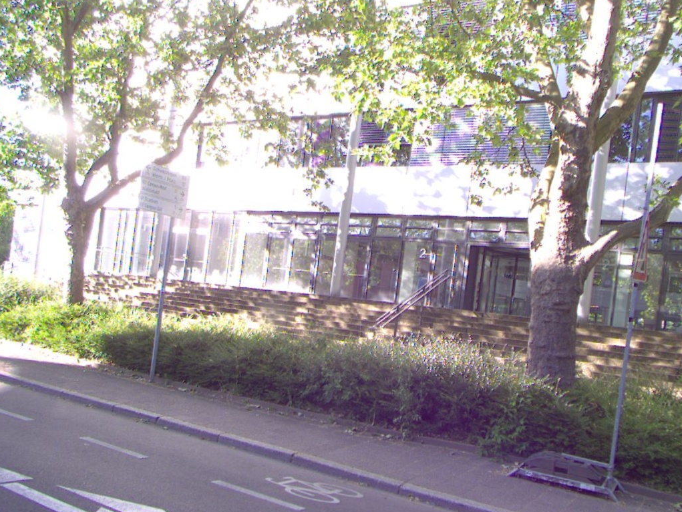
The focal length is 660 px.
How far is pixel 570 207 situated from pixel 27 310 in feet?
37.8

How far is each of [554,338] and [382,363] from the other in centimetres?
247

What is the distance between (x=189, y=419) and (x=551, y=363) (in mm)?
4834

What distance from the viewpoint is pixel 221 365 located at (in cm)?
1071

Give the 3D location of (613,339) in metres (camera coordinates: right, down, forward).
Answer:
(6.33, 1.87, 15.10)

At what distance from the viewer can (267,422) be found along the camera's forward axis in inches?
353

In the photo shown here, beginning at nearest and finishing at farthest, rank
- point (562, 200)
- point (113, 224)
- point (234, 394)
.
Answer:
point (562, 200)
point (234, 394)
point (113, 224)

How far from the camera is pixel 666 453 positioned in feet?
22.8

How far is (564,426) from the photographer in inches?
305

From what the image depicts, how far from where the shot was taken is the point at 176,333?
12.1m

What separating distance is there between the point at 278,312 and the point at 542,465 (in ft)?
43.1

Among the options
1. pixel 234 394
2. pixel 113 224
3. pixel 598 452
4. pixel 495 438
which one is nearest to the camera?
pixel 598 452

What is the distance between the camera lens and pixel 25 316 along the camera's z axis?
1386 centimetres

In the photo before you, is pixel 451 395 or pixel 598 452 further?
pixel 451 395

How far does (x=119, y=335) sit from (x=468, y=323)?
8892 millimetres

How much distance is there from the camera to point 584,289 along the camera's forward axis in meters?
8.59

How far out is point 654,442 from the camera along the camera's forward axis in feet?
24.2

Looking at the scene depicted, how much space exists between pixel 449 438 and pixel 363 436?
45.7 inches

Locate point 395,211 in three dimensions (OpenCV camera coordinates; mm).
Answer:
(2000, -1526, 24130)

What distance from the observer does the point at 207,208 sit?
95.9ft

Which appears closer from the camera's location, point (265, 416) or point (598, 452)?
point (598, 452)

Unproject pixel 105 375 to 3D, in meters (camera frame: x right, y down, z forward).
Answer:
(-4.16, 2.04, 11.55)

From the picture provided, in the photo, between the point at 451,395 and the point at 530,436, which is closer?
the point at 530,436
